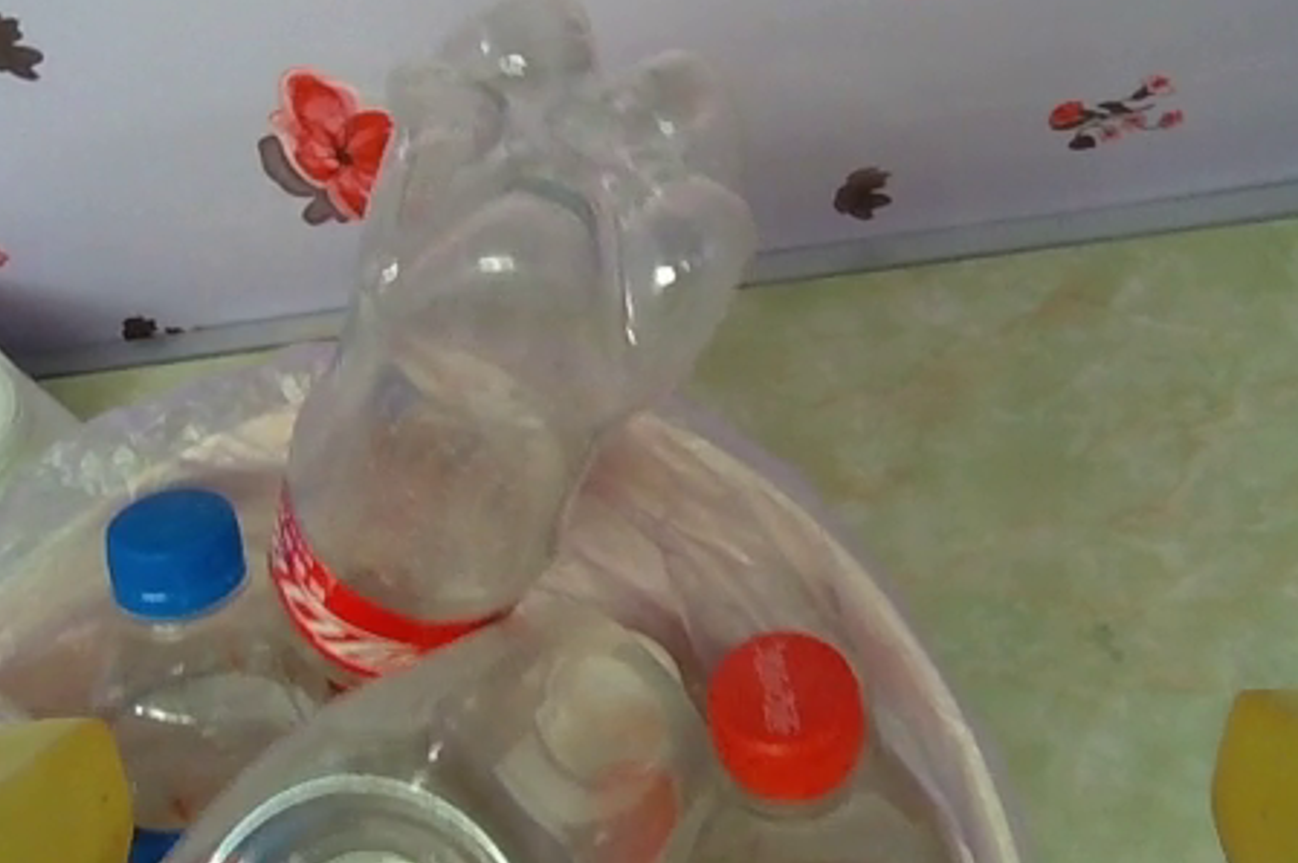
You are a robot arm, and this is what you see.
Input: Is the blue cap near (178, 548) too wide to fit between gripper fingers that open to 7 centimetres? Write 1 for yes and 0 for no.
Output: 0
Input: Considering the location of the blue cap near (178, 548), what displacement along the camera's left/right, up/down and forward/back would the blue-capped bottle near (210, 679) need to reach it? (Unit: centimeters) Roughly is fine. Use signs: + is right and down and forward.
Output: (-1, -3, 0)
